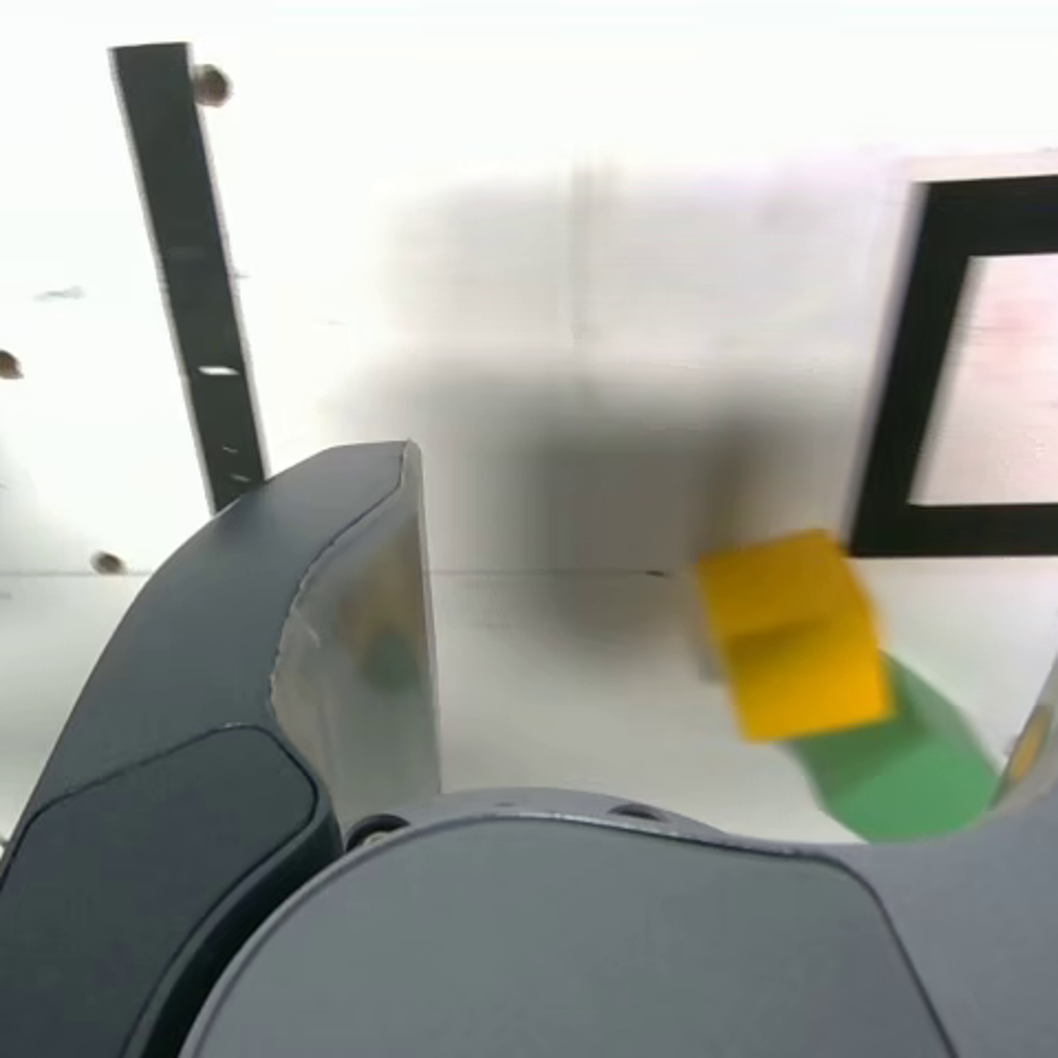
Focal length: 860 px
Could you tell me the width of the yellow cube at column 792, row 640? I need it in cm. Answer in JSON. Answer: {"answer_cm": 4.2}
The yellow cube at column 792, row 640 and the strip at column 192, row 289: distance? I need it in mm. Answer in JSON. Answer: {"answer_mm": 187}
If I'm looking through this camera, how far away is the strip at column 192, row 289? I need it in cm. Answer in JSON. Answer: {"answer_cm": 23.1}
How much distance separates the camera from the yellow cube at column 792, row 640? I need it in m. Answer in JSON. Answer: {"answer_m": 0.231}
